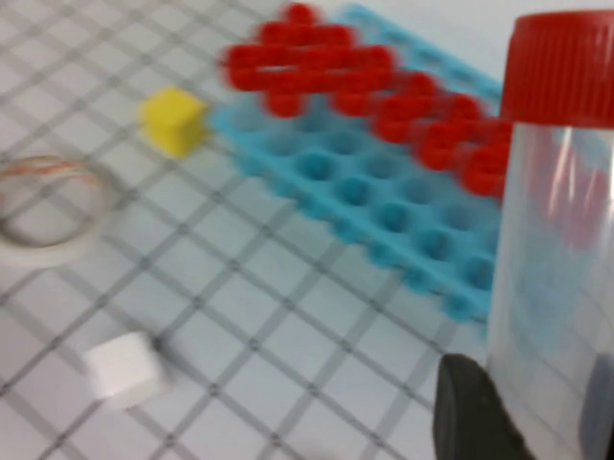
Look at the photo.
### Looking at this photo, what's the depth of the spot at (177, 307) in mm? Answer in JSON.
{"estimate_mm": 402}

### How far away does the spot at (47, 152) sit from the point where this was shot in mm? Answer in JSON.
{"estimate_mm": 467}

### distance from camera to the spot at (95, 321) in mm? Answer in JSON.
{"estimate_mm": 390}

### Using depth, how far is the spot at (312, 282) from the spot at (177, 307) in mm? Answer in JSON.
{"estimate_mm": 99}

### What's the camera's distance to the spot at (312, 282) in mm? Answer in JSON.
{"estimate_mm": 427}

